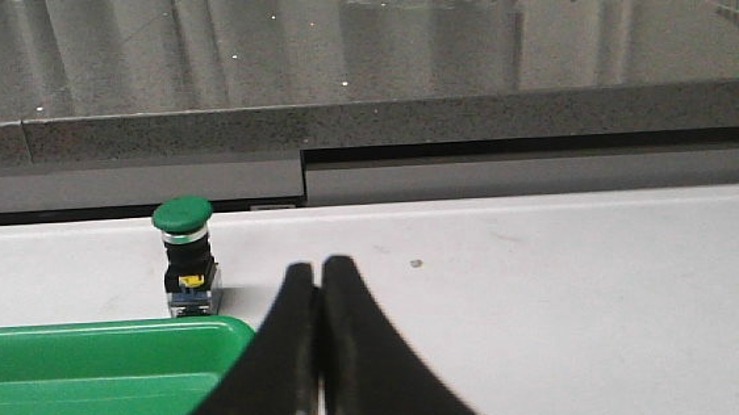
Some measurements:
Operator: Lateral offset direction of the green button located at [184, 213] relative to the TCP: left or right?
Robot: left
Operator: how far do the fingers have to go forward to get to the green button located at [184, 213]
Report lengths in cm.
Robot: about 27.1cm
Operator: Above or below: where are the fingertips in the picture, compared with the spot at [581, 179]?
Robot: below
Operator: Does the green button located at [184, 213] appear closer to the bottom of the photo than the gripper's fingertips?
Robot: no
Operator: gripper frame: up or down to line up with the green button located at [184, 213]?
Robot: down
